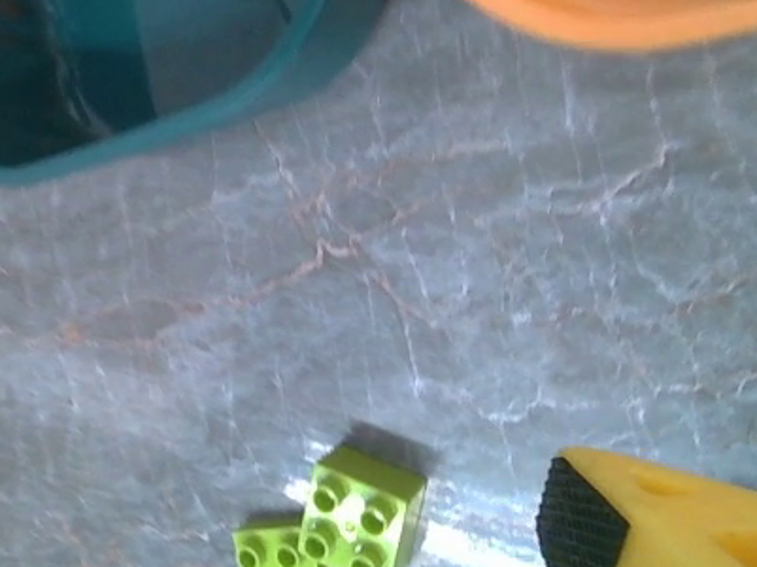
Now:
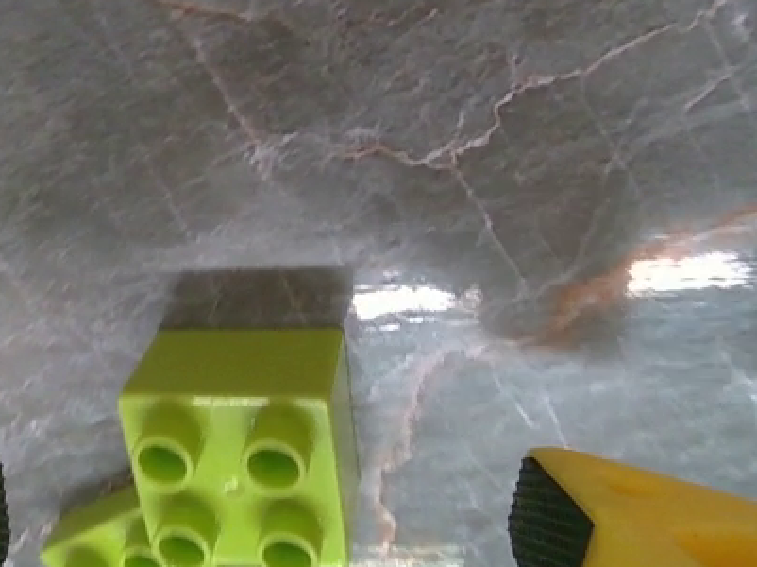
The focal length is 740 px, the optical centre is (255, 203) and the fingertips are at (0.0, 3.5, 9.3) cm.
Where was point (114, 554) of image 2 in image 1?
[272, 545]
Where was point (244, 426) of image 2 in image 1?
[365, 498]
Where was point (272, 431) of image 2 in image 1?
[377, 506]
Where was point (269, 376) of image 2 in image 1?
[384, 483]
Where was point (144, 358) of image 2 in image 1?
[329, 452]
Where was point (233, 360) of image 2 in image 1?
[369, 470]
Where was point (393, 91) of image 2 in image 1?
[484, 381]
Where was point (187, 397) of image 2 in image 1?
[343, 476]
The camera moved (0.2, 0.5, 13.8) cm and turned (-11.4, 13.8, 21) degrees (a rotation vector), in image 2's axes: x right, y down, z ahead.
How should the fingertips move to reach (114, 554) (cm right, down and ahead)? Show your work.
Same point in image 1: (272, 545)
Lens distortion: small
Without the rotation = (272, 545) rotated by (11.4, -13.8, -21) degrees = (189, 388)
Disparity in y = 388 - 554 = -166 px
Pixels from centre = 388 - 203 = 185 px
Depth = (focal length × move down - pixels from centre × move ahead) / disparity = (740 × 0.5 - 185 × 13.8) / (-166) = (370 - 2553) / (-166) = -2183 / (-166) = 13.2 cm
Right of the camera = (x - centre x) × depth / focal length = (114 - 255) × 13.2 / 740 = -2.5 cm
Down from the camera = (y - centre y) × depth / focal length = (554 - 203) × 13.2 / 740 = 6.3 cm
Offset = (right, down, depth) - fingertips = (-2.5, 6.3, 13.2) - (0.0, 3.5, 9.3) = (-2.5, 2.8, 3.9) cm
Is that point where the fingertips would close? no
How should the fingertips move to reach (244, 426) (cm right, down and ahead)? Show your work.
Same point in image 1: (365, 498)
Lens distortion: small
Without the rotation = (365, 498) rotated by (11.4, -13.8, -21) degrees = (254, 314)
Disparity in y = 314 - 426 = -112 px
Pixels from centre = 314 - 203 = 111 px
Depth = (focal length × move down - pixels from centre × move ahead) / disparity = (740 × 0.5 - 111 × 13.8) / (-112) = (370 - 1531.8) / (-112) = -1161.8 / (-112) = 10.4 cm
Right of the camera = (x - centre x) × depth / focal length = (244 - 255) × 10.4 / 740 = -0.2 cm
Down from the camera = (y - centre y) × depth / focal length = (426 - 203) × 10.4 / 740 = 3.1 cm
Offset = (right, down, depth) - fingertips = (-0.2, 3.1, 10.4) - (0.0, 3.5, 9.3) = (-0.2, -0.4, 1.1) cm
Is that point where the fingertips would close? maybe
